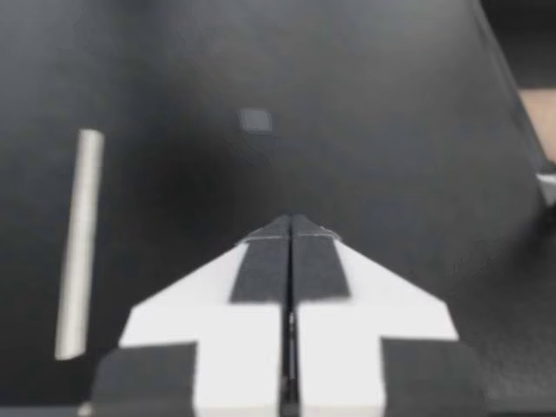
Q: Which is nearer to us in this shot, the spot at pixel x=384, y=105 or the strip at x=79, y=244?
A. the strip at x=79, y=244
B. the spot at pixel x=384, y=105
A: A.
